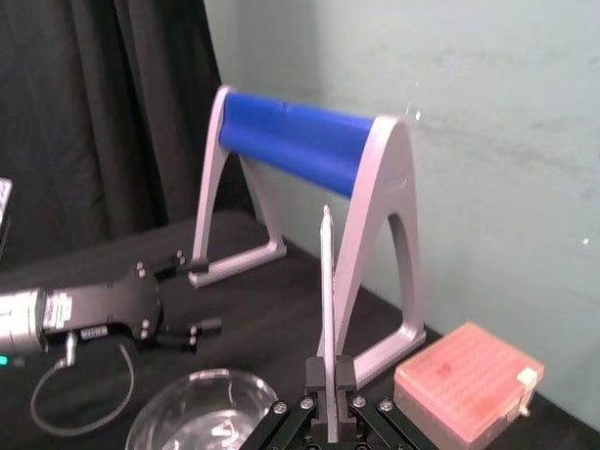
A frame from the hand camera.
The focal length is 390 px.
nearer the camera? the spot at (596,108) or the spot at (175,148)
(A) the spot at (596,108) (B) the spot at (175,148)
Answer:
(A)
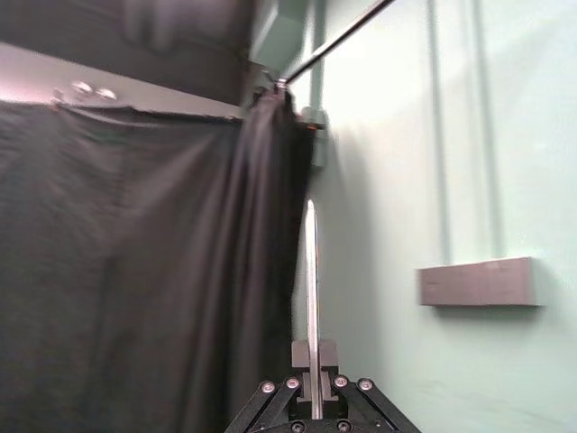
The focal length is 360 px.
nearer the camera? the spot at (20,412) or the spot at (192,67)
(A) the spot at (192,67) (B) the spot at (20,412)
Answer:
(B)
